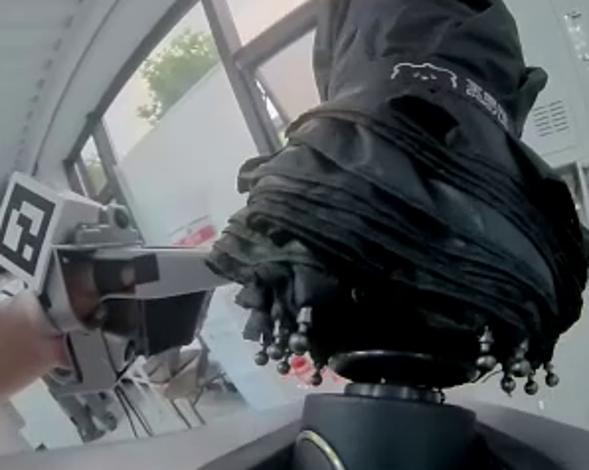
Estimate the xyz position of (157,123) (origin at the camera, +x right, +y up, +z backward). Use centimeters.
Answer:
(-104.6, 80.5, -221.3)

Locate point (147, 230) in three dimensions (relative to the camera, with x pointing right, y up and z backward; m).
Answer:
(-1.302, 0.045, -2.698)

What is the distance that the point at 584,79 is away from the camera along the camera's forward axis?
0.371m

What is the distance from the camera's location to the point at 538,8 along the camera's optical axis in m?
0.379

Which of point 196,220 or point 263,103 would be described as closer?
point 196,220

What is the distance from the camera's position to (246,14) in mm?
1580

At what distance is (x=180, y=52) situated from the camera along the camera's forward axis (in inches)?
74.65

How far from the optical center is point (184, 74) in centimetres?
193.0

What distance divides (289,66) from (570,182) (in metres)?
1.518

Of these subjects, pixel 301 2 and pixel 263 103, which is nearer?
pixel 301 2

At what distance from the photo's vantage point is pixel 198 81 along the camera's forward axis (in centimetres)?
188.0

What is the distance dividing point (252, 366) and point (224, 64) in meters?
1.602

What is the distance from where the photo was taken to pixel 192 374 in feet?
5.916

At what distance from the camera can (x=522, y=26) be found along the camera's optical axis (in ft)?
1.347

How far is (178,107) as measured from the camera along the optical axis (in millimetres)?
2040

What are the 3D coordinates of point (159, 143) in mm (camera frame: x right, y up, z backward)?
(-1033, 670, -2259)

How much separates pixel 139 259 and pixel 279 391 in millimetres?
1370

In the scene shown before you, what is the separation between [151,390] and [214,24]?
8.217 feet

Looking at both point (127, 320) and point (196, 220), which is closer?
point (127, 320)

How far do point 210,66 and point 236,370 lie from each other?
174.3 cm

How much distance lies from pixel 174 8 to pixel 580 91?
227.1 centimetres

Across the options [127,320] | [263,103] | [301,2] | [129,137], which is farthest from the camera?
[129,137]

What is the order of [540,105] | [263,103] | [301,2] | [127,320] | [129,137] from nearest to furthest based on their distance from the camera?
1. [127,320]
2. [540,105]
3. [301,2]
4. [263,103]
5. [129,137]
